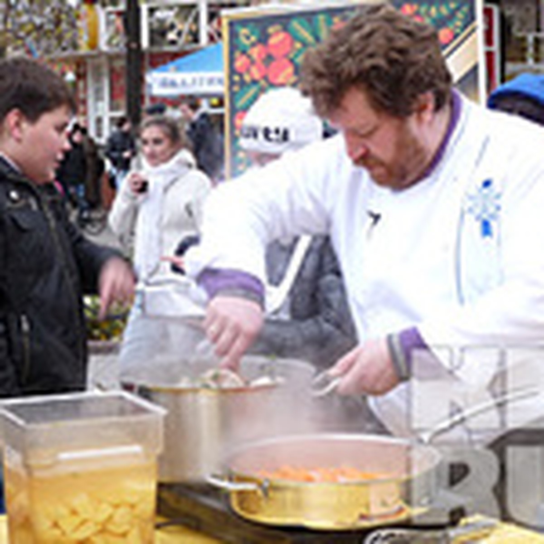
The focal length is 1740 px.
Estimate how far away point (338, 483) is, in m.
2.127
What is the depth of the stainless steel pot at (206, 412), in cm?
230.3
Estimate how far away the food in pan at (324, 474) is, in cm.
221.6
